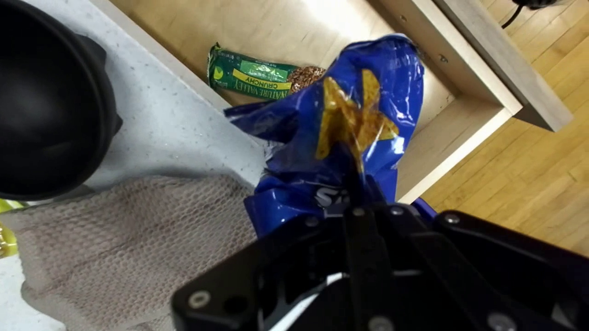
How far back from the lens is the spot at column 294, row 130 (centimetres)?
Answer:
Somewhere near 15.0 centimetres.
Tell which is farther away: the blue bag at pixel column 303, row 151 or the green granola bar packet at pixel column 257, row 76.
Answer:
It's the green granola bar packet.
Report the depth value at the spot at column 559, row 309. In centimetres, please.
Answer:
It's about 9.2 centimetres away.
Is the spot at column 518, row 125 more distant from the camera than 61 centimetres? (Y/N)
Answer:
Y
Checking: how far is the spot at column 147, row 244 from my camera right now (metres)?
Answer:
That's 0.250 metres.
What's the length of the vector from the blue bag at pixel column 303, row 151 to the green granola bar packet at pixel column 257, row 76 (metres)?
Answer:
The distance is about 0.253 metres.
